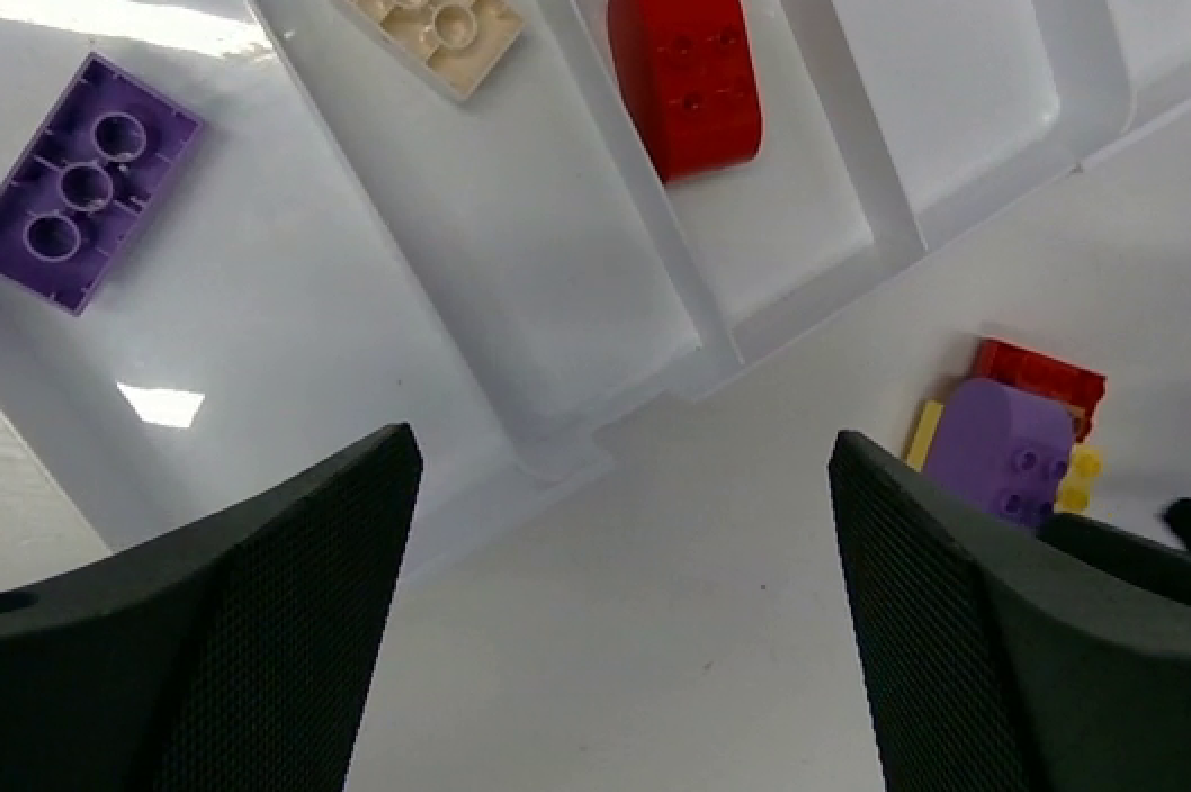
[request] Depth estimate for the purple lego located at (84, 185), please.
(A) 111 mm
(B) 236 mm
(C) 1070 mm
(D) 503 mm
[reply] (B) 236 mm
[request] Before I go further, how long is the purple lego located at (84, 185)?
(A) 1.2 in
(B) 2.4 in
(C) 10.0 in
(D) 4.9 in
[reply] (B) 2.4 in
